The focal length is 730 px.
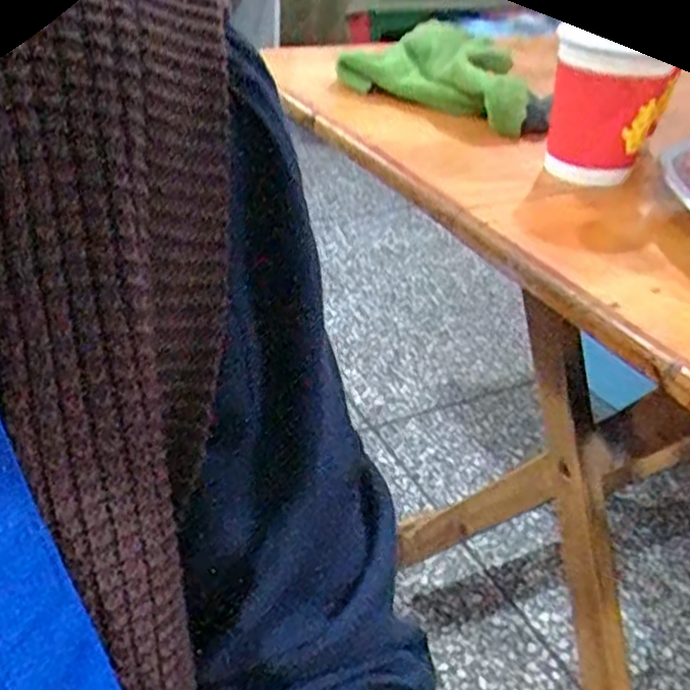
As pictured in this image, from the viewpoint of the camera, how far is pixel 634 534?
48.30 inches

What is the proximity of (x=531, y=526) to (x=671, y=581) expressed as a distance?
223 millimetres

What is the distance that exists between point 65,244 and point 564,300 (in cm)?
25.8

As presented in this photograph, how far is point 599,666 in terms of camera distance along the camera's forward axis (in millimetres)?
627

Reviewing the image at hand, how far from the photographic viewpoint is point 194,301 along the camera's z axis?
0.181m

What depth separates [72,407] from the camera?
0.524 ft

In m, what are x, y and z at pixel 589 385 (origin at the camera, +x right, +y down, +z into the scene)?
(0.202, 0.033, 0.604)

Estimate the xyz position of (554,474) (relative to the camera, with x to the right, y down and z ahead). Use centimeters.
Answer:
(18.5, 11.4, 64.5)

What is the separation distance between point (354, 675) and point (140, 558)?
120mm

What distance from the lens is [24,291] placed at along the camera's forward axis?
6.05 inches

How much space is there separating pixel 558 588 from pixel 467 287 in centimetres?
95.0

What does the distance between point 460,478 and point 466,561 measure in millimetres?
204

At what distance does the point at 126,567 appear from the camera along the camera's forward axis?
0.552ft

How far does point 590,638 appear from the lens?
62.9 centimetres

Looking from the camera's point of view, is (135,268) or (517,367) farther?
(517,367)

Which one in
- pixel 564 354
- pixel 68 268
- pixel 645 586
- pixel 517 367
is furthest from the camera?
pixel 517 367

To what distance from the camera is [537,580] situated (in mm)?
1107

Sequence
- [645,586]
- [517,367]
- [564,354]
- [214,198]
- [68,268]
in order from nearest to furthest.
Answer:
1. [68,268]
2. [214,198]
3. [564,354]
4. [645,586]
5. [517,367]

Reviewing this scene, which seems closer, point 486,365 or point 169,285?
point 169,285

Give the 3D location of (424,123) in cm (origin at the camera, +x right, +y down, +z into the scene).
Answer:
(6.1, -16.9, 55.9)

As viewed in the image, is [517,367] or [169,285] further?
[517,367]

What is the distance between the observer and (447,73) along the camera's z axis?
568 mm

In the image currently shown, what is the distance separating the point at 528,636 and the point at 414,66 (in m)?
0.789
